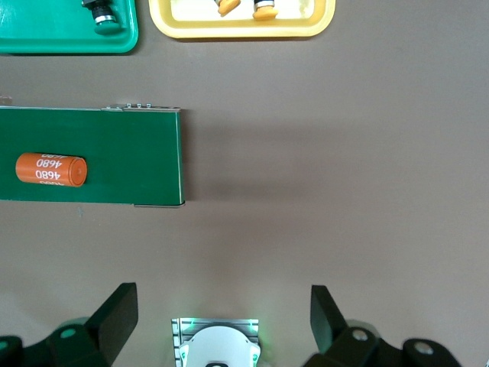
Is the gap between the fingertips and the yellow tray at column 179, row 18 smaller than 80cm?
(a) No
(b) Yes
(b) Yes

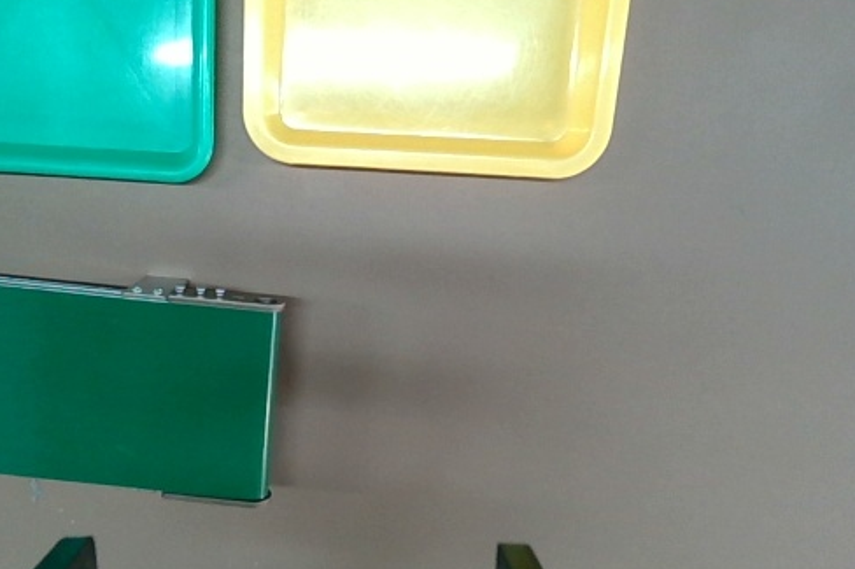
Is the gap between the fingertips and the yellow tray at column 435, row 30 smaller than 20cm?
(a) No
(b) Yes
(a) No

